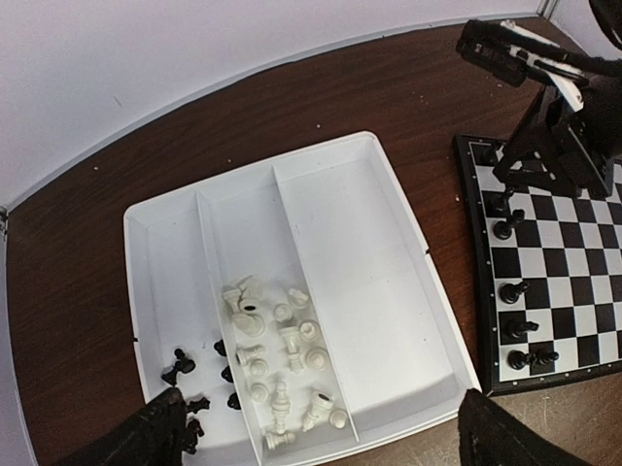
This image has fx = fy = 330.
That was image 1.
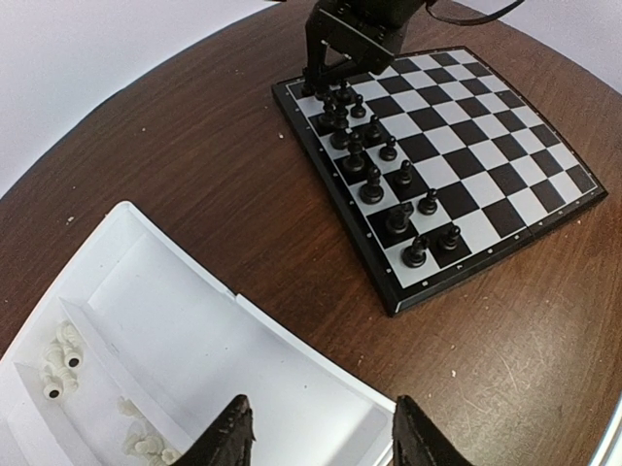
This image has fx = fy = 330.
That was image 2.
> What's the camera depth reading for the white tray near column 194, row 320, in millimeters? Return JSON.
{"result_mm": 232}
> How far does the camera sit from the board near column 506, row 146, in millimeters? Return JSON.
{"result_mm": 282}
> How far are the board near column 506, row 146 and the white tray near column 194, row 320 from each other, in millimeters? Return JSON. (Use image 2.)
{"result_mm": 327}
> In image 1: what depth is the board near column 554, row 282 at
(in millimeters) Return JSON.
{"result_mm": 270}
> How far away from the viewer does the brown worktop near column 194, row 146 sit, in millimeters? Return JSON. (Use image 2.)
{"result_mm": 322}
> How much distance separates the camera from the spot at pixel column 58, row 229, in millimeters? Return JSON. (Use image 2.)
{"result_mm": 285}
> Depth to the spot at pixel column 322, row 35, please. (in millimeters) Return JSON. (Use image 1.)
{"result_mm": 433}
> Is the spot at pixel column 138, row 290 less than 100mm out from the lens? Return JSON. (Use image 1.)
{"result": false}
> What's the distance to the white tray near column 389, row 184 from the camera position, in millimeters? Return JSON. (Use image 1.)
{"result_mm": 300}
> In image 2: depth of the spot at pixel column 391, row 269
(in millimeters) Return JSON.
{"result_mm": 231}
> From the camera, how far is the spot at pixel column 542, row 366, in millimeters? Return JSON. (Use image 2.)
{"result_mm": 203}
